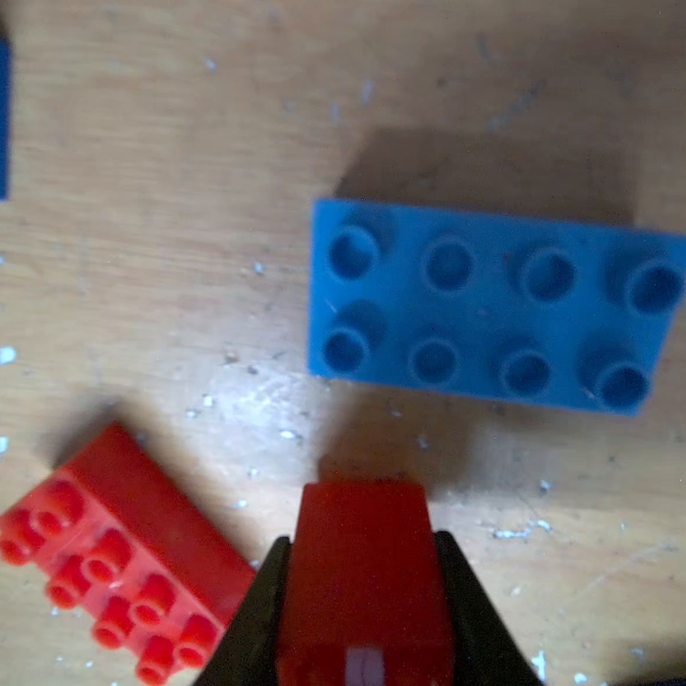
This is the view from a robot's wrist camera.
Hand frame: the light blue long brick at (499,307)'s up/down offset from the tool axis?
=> Up by 6.0 cm.
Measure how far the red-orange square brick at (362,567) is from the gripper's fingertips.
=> About 1.6 cm.
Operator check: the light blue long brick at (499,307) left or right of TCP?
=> Right.
